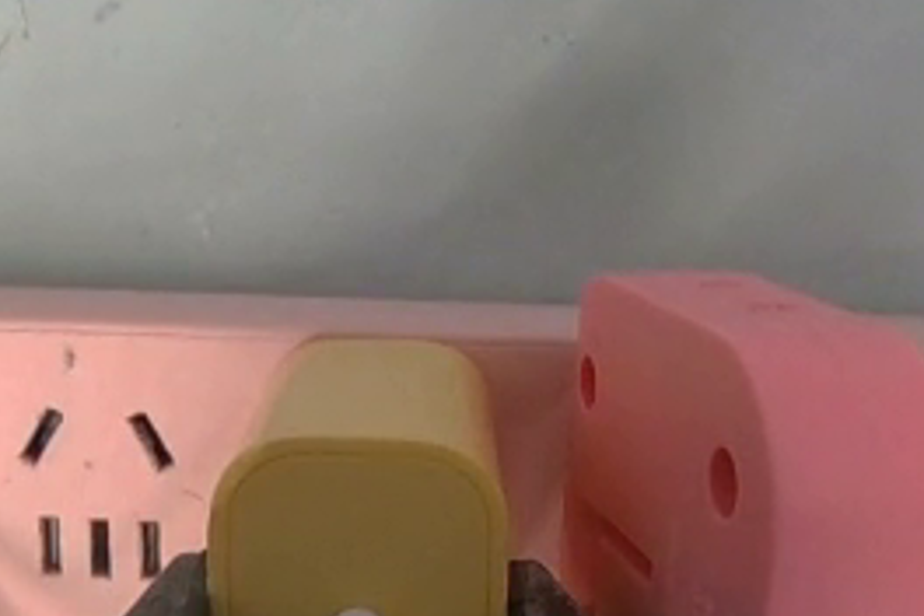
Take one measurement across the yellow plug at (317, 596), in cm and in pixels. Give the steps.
Real size ≈ 2.7 cm
Opposite edges: (211, 596), (505, 596)
Size in pixels = 505 - 211 = 294 px
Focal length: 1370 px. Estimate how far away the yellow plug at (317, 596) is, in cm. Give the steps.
Distance from the camera = focal length * real size / size in pixels = 1370 * 2.7 / 294 = 12.6 cm
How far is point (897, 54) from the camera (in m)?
0.179
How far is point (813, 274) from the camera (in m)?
0.186
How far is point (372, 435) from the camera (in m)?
0.124
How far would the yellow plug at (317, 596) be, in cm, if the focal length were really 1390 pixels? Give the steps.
Distance from the camera = focal length * real size / size in pixels = 1390 * 2.7 / 294 = 12.8 cm
